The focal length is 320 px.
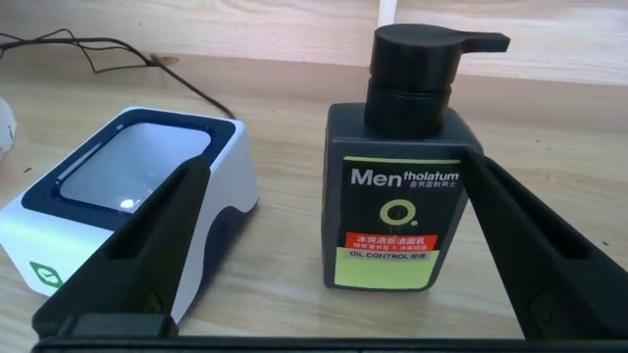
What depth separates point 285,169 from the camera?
278 millimetres

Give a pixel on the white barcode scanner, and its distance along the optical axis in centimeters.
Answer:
(96, 184), 17.5 centimeters

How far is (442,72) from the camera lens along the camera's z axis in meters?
0.11

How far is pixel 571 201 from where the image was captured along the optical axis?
0.24 metres

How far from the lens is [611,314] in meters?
0.06

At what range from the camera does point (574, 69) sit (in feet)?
1.37

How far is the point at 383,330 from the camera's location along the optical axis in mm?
167

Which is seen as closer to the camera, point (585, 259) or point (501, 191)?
point (585, 259)

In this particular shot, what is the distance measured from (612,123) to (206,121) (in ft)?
1.36

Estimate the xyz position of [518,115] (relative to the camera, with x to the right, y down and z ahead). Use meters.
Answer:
(0.231, -0.069, 0.357)

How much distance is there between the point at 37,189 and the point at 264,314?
0.14 metres

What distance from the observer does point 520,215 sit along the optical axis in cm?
8.6

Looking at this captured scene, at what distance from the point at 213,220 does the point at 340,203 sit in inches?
2.92

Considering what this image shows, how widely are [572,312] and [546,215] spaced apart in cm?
2.8

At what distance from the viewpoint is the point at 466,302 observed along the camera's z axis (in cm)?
17.9

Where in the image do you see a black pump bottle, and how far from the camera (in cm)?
(398, 212), 14.1 cm

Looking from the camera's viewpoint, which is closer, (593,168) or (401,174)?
(401,174)

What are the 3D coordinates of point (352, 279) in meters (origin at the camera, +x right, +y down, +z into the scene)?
(0.022, 0.056, 0.174)
